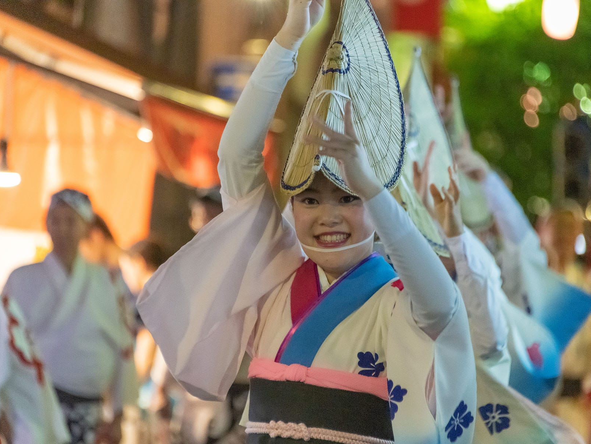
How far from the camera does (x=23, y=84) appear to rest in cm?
1116

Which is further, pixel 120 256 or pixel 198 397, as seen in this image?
pixel 120 256

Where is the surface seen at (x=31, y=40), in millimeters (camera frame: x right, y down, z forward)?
(-1725, -1184, 10907)

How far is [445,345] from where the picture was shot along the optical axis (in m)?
4.55

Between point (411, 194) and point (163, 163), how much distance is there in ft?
32.8

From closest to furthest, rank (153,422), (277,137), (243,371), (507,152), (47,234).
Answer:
(243,371) → (47,234) → (153,422) → (277,137) → (507,152)

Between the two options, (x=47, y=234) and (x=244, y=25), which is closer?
(x=47, y=234)

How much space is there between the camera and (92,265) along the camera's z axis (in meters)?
10.2

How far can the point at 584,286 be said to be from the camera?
14039 millimetres

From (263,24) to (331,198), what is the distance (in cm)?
922

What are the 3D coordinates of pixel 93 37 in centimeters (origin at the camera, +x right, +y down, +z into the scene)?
(-145, -132, 1195)

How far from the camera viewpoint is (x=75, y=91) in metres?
13.7

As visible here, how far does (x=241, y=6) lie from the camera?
64.2 ft

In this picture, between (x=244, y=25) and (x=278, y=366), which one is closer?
(x=278, y=366)

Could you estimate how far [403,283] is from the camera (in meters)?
4.55

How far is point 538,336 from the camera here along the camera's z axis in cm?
842

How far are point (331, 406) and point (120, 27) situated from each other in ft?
25.9

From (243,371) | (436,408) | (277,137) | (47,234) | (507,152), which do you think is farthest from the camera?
(507,152)

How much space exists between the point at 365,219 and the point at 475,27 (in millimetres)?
23561

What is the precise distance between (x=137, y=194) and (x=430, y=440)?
1274cm

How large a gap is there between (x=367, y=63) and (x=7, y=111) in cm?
512

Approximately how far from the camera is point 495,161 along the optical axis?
27031mm

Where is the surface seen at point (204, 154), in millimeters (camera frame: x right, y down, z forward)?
(-949, -709, 17453)
